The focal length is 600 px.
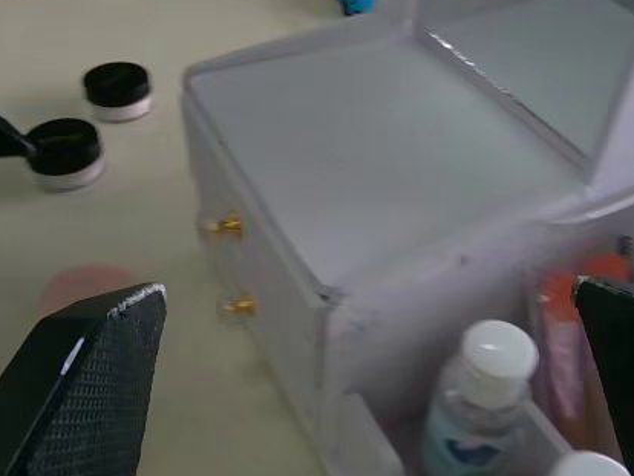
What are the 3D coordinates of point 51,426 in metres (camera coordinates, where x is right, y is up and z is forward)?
(-0.028, -0.020, 0.062)

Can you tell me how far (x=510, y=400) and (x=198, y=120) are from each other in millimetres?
199

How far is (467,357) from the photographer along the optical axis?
198 millimetres

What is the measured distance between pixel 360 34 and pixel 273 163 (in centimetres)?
12.3

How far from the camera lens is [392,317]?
0.758 feet

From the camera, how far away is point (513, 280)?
25.5 centimetres

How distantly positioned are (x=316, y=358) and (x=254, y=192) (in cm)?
7.7

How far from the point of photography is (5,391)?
0.216ft

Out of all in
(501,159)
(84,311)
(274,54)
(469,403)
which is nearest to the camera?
(84,311)

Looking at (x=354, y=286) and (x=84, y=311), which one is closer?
(x=84, y=311)

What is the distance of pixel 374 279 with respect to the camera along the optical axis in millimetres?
222

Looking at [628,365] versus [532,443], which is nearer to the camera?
[628,365]

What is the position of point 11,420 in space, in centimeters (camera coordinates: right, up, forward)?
(-3.2, -1.9, 6.2)

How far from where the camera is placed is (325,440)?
256 mm

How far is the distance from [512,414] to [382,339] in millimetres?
56

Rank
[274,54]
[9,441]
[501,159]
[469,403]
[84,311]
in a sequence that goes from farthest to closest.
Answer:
1. [274,54]
2. [501,159]
3. [469,403]
4. [84,311]
5. [9,441]

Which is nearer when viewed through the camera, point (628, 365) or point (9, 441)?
point (9, 441)

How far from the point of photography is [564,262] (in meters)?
0.265

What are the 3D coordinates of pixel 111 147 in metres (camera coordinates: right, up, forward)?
(-0.163, 0.072, 0.478)

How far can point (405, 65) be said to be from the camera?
0.333 metres

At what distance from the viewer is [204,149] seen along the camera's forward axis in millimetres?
306

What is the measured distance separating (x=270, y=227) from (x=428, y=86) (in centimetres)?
12.8

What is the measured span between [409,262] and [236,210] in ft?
0.297
